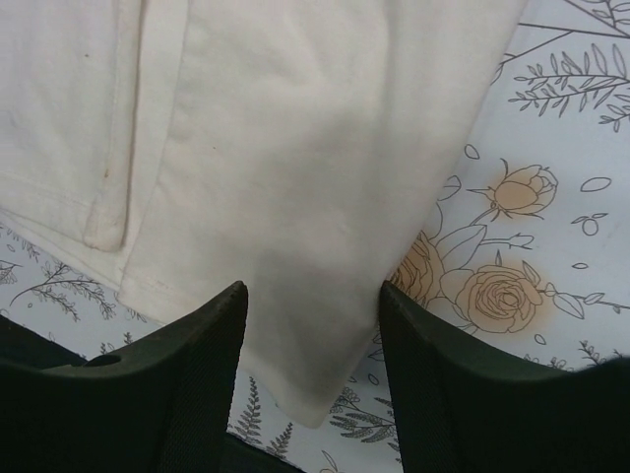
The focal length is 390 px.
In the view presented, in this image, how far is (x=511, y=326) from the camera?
141 millimetres

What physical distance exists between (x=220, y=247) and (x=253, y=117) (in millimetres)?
57

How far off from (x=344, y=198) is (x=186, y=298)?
0.290 feet

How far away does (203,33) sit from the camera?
149 millimetres

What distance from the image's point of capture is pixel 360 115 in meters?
0.140

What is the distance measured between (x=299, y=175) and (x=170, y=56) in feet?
0.240

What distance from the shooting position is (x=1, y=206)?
0.675 feet

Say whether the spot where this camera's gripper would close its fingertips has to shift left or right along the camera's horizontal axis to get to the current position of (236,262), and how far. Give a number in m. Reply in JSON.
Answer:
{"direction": "left", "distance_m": 0.033}

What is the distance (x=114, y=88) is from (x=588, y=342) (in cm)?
21.3

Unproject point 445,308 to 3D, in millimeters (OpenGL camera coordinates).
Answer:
(49, -26, -147)

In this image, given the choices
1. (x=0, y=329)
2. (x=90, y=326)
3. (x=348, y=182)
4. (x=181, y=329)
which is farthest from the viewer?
(x=0, y=329)

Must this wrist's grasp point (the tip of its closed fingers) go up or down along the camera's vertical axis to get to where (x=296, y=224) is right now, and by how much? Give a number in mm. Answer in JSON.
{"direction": "up", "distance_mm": 26}

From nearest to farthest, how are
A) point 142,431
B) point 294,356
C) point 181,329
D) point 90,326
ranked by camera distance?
point 142,431 < point 181,329 < point 294,356 < point 90,326

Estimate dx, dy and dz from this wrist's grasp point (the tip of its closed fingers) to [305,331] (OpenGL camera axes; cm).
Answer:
(-0.3, -1.9, -1.3)

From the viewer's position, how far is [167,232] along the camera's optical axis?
0.175 metres

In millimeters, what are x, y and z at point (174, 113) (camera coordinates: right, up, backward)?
(-59, 53, -161)

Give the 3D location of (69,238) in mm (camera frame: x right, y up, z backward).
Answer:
(-125, 1, -194)

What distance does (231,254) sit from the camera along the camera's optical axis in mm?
169

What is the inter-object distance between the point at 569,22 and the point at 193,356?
0.142 m

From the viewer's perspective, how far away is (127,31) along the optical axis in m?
0.160

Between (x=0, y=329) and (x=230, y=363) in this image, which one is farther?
(x=0, y=329)

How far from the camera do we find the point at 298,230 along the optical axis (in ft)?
0.513

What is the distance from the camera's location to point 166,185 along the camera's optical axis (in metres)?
0.170

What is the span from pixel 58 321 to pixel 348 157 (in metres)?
0.186

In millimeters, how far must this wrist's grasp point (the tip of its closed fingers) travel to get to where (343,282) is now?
13

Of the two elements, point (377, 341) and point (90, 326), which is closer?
point (377, 341)
